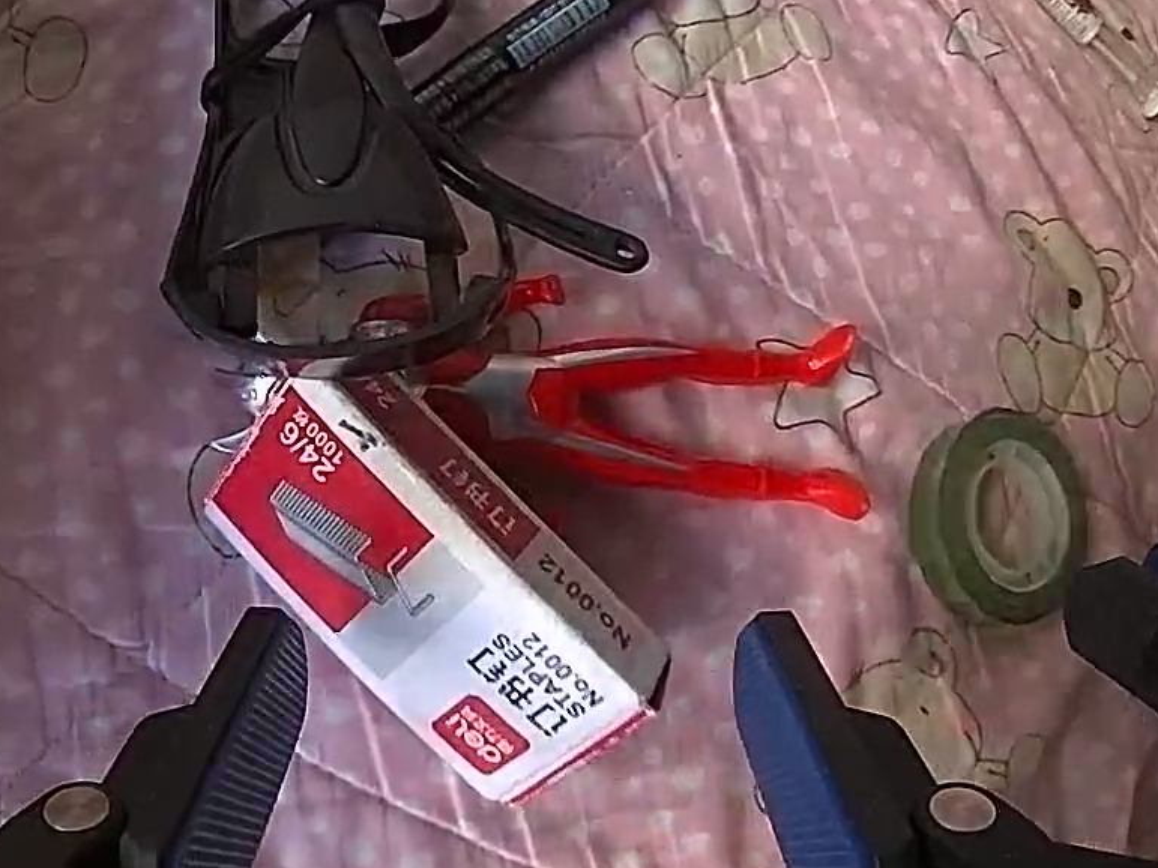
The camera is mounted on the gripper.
(1) In the real world, how long is the cardboard box at column 406, row 553? Reply in plain English.
Solution: Estimated 70 mm.
(2) What's the camera's distance to the cardboard box at column 406, row 553? Reply in plain English.
Solution: Roughly 129 mm from the viewpoint.
